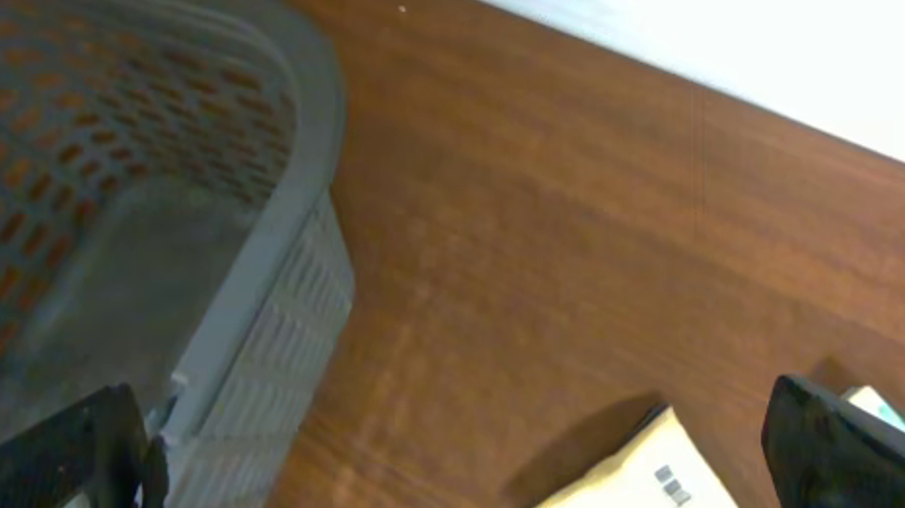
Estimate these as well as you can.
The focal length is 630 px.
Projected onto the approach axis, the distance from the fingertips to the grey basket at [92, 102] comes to thirty-five centimetres.
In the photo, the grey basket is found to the left of the gripper.
